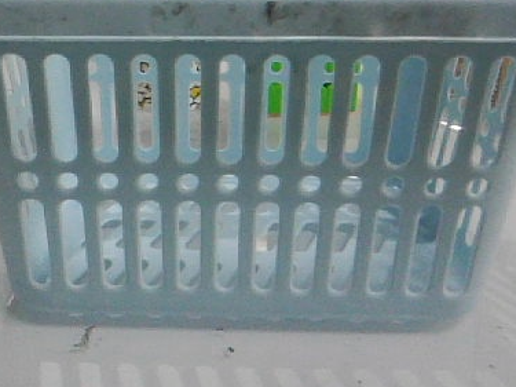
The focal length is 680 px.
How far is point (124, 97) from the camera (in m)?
0.300
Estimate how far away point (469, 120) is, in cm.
29.9
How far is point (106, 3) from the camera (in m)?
0.262
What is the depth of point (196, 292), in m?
0.348
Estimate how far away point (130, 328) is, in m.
0.363
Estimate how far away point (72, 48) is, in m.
0.290
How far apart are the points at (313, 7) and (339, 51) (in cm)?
3.3
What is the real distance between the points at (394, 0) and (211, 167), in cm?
10.9
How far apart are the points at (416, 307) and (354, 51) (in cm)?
14.6
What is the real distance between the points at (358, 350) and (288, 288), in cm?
4.8
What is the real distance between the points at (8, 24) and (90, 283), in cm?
14.4
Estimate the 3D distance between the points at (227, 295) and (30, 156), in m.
0.122
